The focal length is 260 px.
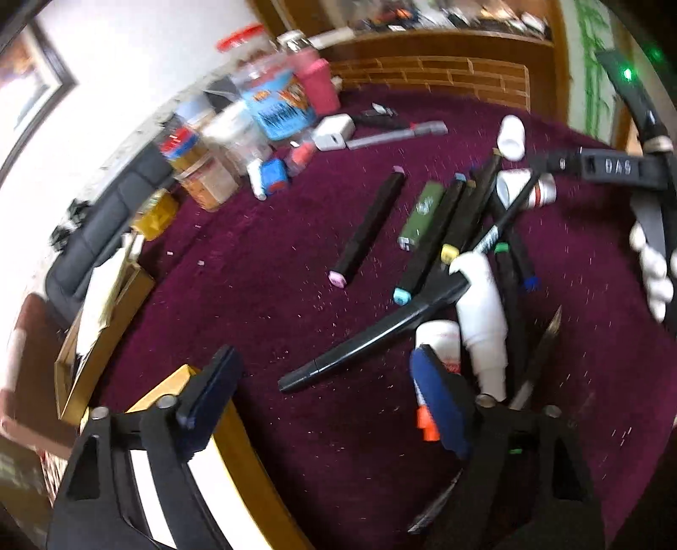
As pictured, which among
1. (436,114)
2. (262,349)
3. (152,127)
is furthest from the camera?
(152,127)

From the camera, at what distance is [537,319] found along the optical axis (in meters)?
0.136

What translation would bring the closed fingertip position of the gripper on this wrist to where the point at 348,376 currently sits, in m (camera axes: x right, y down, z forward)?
(0.016, 0.032, 0.040)

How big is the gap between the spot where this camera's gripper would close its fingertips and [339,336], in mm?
60

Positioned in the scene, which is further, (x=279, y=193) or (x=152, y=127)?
(x=152, y=127)

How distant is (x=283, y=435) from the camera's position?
161 millimetres

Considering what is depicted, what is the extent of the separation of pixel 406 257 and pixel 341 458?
0.522 feet

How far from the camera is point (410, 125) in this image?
29.9 cm

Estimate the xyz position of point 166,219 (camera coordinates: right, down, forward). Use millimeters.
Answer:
(-310, -116, 431)

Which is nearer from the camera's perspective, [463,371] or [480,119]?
[463,371]

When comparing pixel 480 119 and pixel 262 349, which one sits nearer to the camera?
pixel 262 349

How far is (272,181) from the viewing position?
322 millimetres

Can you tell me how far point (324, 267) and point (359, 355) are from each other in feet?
0.314

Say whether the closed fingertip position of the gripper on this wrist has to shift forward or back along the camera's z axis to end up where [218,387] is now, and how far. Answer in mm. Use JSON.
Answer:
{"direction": "back", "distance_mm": 46}

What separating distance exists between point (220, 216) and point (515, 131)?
407 mm

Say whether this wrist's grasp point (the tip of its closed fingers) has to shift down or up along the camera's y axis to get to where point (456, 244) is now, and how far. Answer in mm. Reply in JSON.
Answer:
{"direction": "up", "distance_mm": 59}

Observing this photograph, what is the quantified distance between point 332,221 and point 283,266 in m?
0.068

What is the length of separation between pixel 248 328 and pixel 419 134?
1.027 feet

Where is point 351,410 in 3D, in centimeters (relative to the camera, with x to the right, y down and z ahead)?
(1.7, 8.6, 15.7)

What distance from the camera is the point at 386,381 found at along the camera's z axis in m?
0.159

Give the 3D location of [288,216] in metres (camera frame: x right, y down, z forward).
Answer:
(-0.043, -0.072, 0.292)

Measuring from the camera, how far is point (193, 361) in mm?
228

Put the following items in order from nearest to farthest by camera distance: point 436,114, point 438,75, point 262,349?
point 262,349, point 436,114, point 438,75

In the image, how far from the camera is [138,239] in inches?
18.35

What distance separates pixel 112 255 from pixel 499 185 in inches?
60.77

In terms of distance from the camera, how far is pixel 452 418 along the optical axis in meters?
0.068

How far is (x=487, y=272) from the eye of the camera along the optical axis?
0.145 meters
